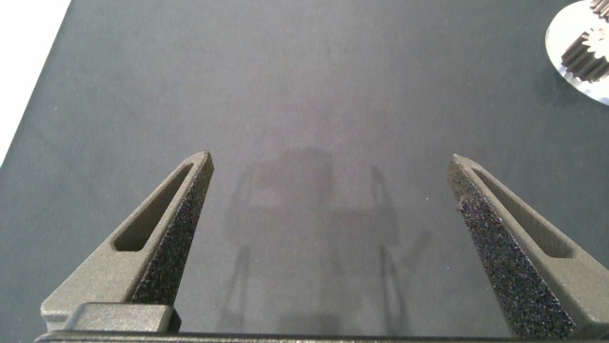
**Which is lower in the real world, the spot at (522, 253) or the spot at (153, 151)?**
the spot at (153, 151)

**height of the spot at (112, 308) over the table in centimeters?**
17.1 centimeters

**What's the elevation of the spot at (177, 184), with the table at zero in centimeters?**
14.4 centimeters

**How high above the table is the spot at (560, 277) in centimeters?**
16.4 centimeters

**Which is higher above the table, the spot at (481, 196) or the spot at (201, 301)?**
the spot at (481, 196)

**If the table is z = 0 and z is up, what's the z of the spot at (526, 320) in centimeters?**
15.1 centimeters

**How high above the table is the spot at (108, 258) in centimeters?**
16.4 centimeters

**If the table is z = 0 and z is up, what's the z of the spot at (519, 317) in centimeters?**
14.9 centimeters

